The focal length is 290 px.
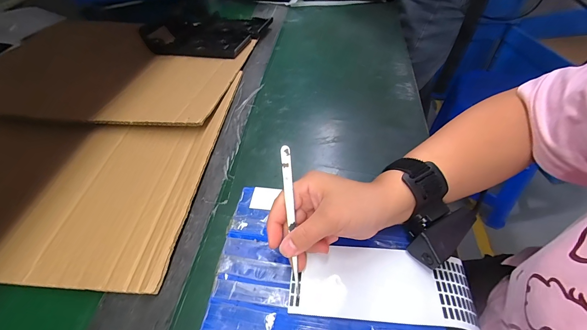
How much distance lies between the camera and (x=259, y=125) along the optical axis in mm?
424

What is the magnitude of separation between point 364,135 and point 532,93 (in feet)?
0.60

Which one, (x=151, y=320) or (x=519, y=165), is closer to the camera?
(x=151, y=320)

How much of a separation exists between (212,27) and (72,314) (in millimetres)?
568

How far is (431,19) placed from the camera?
65.2cm

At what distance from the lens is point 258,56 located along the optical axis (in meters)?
0.56

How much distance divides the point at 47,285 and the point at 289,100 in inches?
14.60

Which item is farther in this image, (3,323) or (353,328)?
(3,323)

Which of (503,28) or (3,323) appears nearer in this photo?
(3,323)

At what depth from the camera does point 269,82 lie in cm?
49.9

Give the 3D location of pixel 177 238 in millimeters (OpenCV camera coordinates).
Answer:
(-122, 78, 301)

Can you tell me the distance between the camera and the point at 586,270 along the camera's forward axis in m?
0.19

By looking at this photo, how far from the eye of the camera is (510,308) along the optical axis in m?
0.26

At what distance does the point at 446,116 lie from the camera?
3.950 ft

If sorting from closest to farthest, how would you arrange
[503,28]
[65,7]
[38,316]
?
[38,316]
[65,7]
[503,28]

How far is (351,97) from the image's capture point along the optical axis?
18.16 inches

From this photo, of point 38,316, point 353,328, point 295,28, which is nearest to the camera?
point 353,328

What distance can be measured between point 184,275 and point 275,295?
3.76 inches

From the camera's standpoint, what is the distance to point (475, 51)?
1473 millimetres

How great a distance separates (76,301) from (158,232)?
0.10m

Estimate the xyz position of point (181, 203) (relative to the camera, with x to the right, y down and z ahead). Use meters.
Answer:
(-0.127, 0.044, 0.326)

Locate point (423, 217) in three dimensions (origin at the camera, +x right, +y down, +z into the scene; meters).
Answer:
(0.121, 0.048, 0.265)

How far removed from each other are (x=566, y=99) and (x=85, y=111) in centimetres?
80.9
